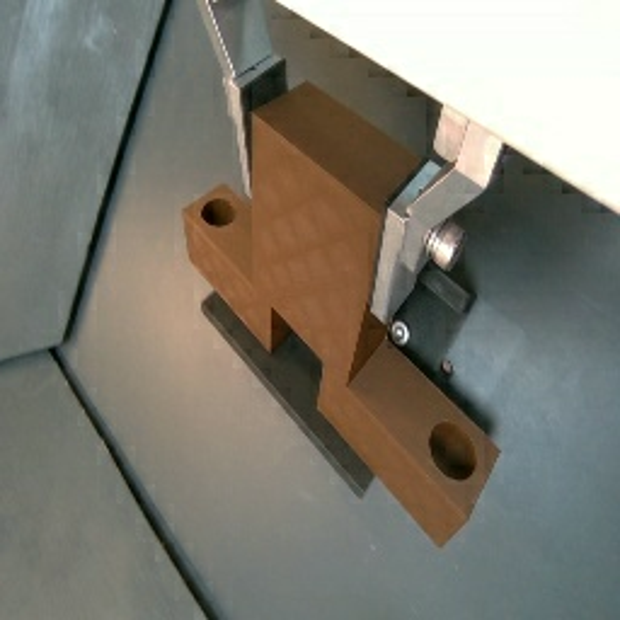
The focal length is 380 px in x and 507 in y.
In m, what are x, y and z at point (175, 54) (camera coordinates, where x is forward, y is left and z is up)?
(0.279, 0.095, 0.142)

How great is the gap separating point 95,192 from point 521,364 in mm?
315

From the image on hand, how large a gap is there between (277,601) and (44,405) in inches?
9.42

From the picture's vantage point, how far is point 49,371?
34.2 cm

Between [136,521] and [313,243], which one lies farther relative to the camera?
[136,521]

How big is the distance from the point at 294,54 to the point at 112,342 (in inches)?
8.87

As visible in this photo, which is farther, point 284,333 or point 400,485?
point 284,333

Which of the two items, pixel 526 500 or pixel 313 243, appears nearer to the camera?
pixel 313 243

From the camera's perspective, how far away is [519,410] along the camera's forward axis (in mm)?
179

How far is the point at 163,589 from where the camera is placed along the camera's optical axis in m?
0.269

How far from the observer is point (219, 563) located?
266 mm

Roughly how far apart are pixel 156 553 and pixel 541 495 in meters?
0.254

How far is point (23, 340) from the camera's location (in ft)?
1.090

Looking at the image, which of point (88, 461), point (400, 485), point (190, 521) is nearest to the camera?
point (400, 485)

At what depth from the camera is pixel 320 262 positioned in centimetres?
14.2

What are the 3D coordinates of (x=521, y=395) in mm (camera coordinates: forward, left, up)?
(178, -104, -31)

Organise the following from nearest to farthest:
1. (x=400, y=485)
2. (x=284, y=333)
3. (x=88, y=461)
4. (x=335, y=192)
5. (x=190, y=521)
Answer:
1. (x=335, y=192)
2. (x=400, y=485)
3. (x=284, y=333)
4. (x=190, y=521)
5. (x=88, y=461)

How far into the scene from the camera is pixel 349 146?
0.130 m

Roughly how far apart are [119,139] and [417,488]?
0.936 ft

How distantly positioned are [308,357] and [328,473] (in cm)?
5.8

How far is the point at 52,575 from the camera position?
0.887 ft

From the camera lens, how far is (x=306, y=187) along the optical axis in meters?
0.131

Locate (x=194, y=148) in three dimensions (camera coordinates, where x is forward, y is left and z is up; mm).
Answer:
(271, 78, 87)
